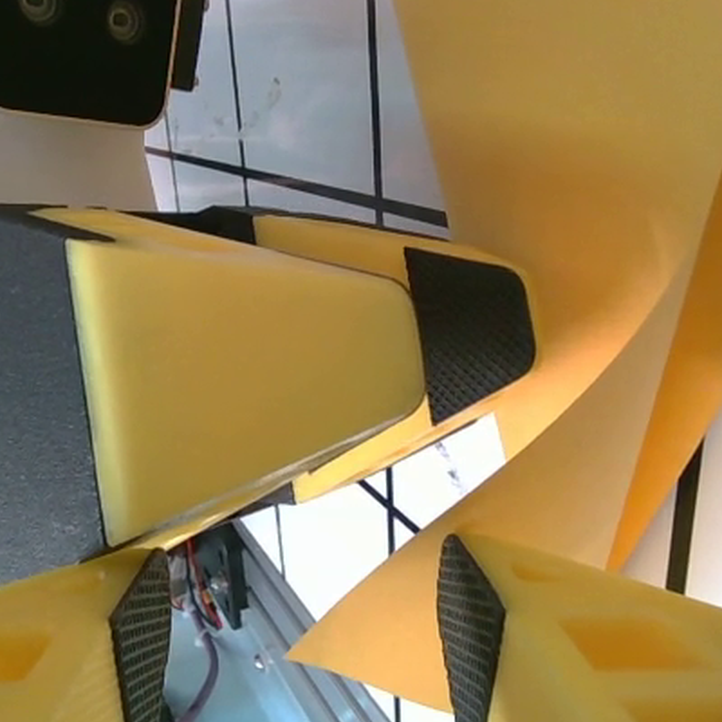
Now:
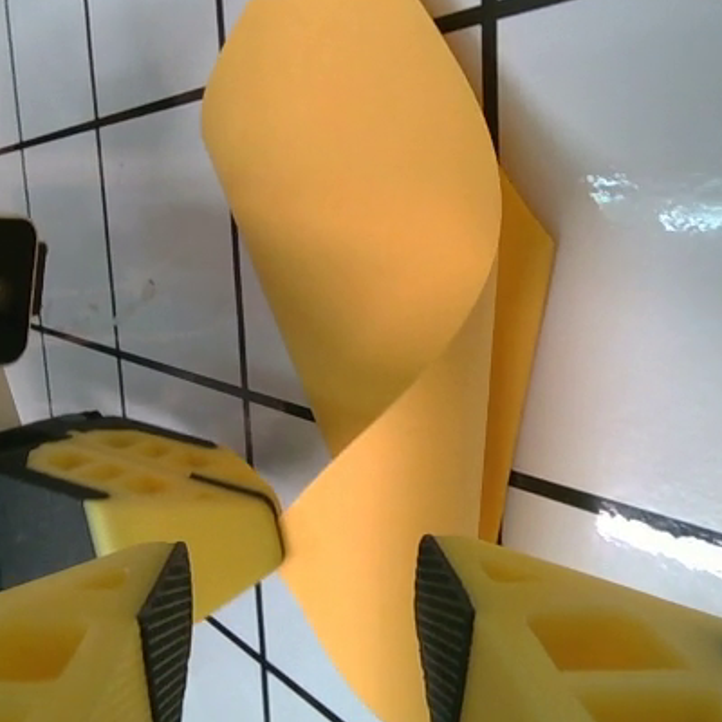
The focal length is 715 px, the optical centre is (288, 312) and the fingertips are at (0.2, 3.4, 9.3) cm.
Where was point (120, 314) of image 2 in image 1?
[245, 126]
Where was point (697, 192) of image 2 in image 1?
out of view
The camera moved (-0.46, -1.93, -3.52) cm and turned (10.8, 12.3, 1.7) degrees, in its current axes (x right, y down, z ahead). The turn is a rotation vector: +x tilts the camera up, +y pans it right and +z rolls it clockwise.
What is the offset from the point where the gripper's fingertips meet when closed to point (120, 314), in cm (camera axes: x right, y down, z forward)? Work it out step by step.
In image 1: (245, 126)
Lens distortion: small
Without the rotation = (245, 126) rotated by (-10.8, -12.3, -1.7) degrees = (86, 265)
Shift in y = 265 - 314 = -49 px
Pixels from centre = 265 - 312 = -47 px
Depth = (focal length · move down - pixels from centre · move ahead) / shift = (715 · (-1.93) - (-47) · (-3.52)) / (-49) = (-1379.95 - 165.44) / (-49) = -1545.39 / (-49) = 31.5 cm
Right of the camera = (x - centre x) · depth / focal length = (120 - 288) · 31.5 / 715 = -7.4 cm
Down from the camera = (y - centre y) · depth / focal length = (314 - 312) · 31.5 / 715 = 0.1 cm
Offset = (right, down, depth) - fingertips = (-7.4, 0.1, 31.5) - (0.2, 3.4, 9.3) = (-7.6, -3.3, 22.2) cm
Between the fingers? no
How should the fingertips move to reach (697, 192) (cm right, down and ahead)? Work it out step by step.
In image 1: out of view, so can't triangulate
Depth by eye ≈ 12.0 cm
Right of the camera = (x - centre x) · depth / focal length = (697 - 288) · 12.0 / 715 = 6.9 cm
Down from the camera = (y - centre y) · depth / focal length = (192 - 312) · 12.0 / 715 = -2.0 cm
Offset = (right, down, depth) - fingertips = (6.9, -2.0, 12.0) - (0.2, 3.4, 9.3) = (6.7, -5.4, 2.7) cm
Between the fingers? no
